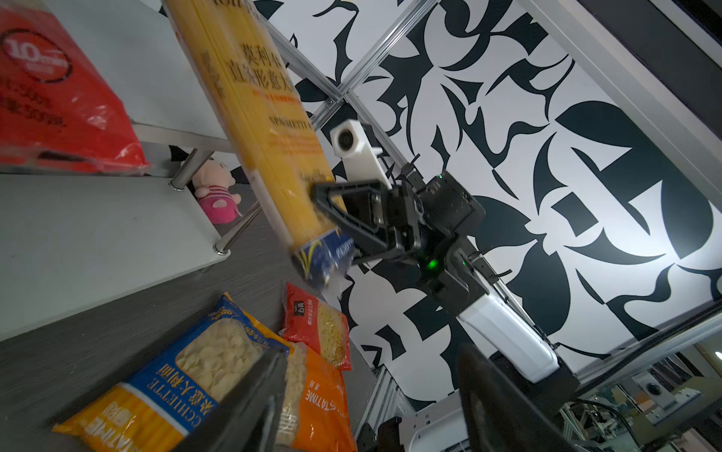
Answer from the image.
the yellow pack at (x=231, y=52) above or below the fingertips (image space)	above
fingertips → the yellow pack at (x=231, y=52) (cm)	19.3
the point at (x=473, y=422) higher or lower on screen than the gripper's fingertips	lower
